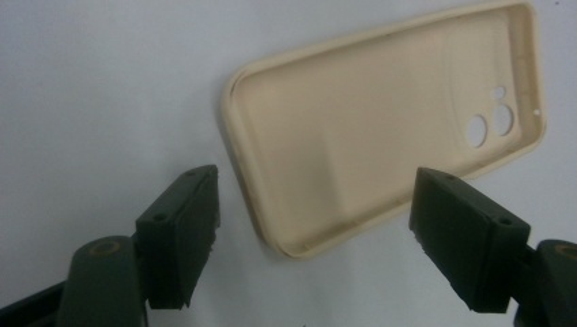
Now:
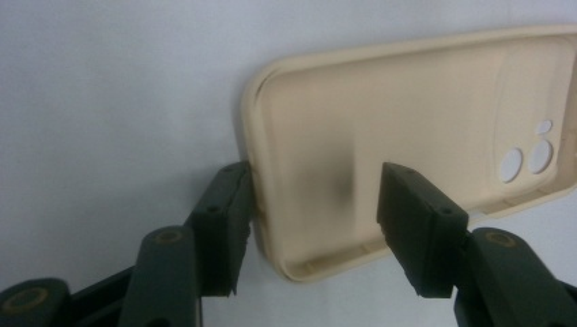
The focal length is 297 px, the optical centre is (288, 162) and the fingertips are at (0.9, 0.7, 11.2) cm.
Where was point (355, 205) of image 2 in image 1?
[338, 186]
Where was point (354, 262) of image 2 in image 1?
[347, 234]
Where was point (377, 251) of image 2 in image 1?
[365, 223]
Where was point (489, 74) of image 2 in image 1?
[434, 54]
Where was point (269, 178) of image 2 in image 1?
[255, 166]
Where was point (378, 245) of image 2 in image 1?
[368, 218]
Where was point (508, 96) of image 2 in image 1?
[457, 70]
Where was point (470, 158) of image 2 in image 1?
[436, 129]
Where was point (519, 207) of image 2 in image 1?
[490, 167]
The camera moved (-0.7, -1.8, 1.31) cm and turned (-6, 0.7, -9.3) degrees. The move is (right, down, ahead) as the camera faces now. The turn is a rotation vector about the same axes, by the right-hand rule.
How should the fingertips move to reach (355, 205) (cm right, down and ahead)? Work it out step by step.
In image 1: (338, 186)
Lens distortion: small
With the camera's turn undone = (338, 186) rotated by (6, -0.7, 9.3) degrees = (332, 162)
Disparity in y = 162 - 205 = -43 px
Pixels from centre = 162 - 162 = 0 px
Depth = (focal length · move down - pixels from centre · move ahead) / disparity = (297 · (-1.8) - 0 · 1.31) / (-43) = (-534.6 - 0) / (-43) = -534.6 / (-43) = 12.4 cm
Right of the camera = (x - centre x) · depth / focal length = (355 - 288) · 12.4 / 297 = 2.8 cm
Down from the camera = (y - centre y) · depth / focal length = (205 - 162) · 12.4 / 297 = 1.8 cm
Offset = (right, down, depth) - fingertips = (2.8, 1.8, 12.4) - (0.9, 0.7, 11.2) = (1.9, 1.1, 1.2) cm
Would the fingertips close on that exact spot? maybe
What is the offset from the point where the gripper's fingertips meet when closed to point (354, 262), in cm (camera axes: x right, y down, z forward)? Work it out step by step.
In image 1: (347, 234)
Lens distortion: small
With the camera's turn undone = (347, 234) rotated by (6, -0.7, 9.3) degrees = (332, 210)
Disparity in y = 210 - 262 = -52 px
Pixels from centre = 210 - 162 = 48 px
Depth = (focal length · move down - pixels from centre · move ahead) / disparity = (297 · (-1.8) - 48 · 1.31) / (-52) = (-534.6 - 62.88) / (-52) = -597.48 / (-52) = 11.5 cm
Right of the camera = (x - centre x) · depth / focal length = (354 - 288) · 11.5 / 297 = 2.6 cm
Down from the camera = (y - centre y) · depth / focal length = (262 - 162) · 11.5 / 297 = 3.9 cm
Offset = (right, down, depth) - fingertips = (2.6, 3.9, 11.5) - (0.9, 0.7, 11.2) = (1.7, 3.2, 0.3) cm
Would the fingertips close on that exact spot? no
